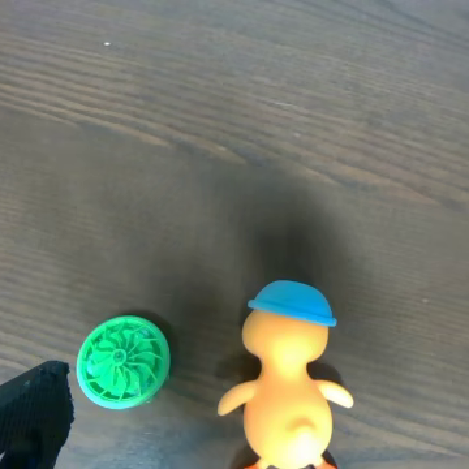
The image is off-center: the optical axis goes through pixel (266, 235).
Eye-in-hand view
Input: What is the position of the duck expressed in the camera frame? Axes: x forward, y right, z up. Answer in metres.
Output: (0.217, 0.011, -0.094)
